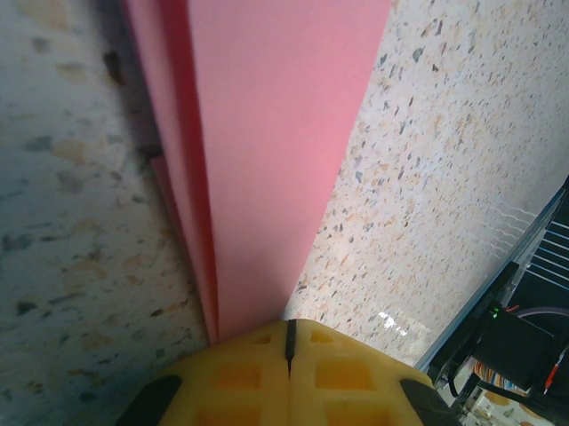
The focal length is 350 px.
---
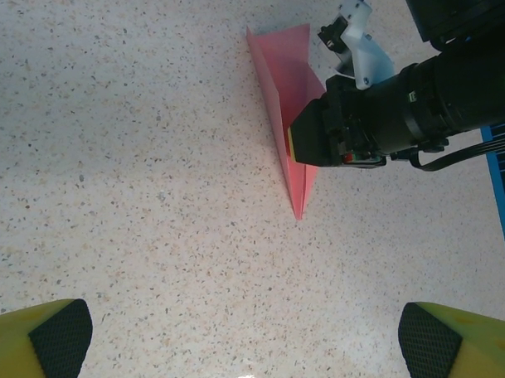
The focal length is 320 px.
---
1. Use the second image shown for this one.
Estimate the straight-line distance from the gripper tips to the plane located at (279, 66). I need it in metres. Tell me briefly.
0.327 m from the fingertips.
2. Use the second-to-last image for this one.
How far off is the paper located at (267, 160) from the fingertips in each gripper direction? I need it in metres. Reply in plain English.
0.004 m to the left, 0.054 m up and 0.012 m back in the gripper frame.
